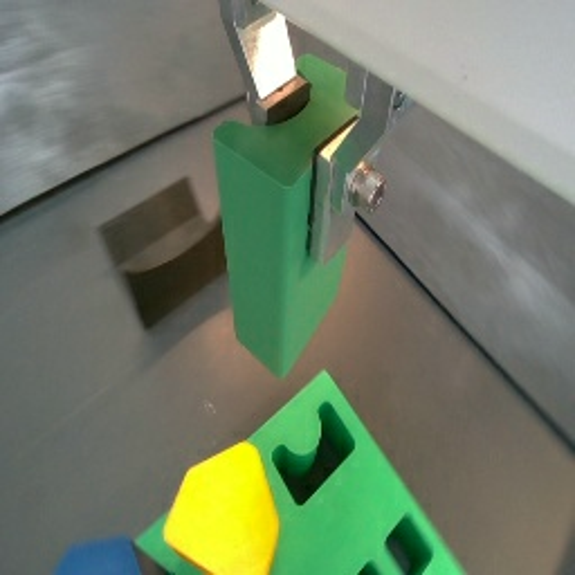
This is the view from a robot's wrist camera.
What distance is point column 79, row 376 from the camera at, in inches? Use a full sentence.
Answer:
From the viewpoint of this photo, point column 79, row 376 is 14.1 in away.
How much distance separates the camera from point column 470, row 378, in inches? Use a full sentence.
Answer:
The range from the camera to point column 470, row 378 is 14.7 in.
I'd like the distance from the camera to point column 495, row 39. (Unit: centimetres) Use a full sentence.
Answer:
From the lens, point column 495, row 39 is about 5.7 cm away.
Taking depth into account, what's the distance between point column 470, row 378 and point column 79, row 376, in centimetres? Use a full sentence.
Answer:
Point column 470, row 378 and point column 79, row 376 sit about 40.9 cm from each other.
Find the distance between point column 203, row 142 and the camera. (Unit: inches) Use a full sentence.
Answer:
The distance from the camera to point column 203, row 142 is 21.4 in.
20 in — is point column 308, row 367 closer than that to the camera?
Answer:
yes
